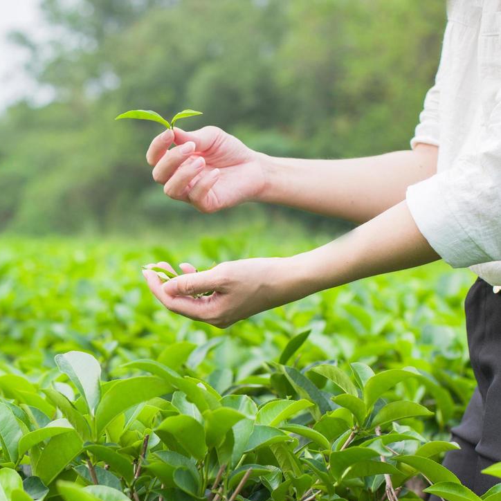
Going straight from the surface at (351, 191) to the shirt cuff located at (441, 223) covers 0.4 m.
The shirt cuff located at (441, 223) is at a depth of 1.3 m.
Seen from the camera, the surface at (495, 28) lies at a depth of 1.4 m.
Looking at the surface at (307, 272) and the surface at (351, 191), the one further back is the surface at (351, 191).
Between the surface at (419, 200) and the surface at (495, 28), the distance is 0.3 m.
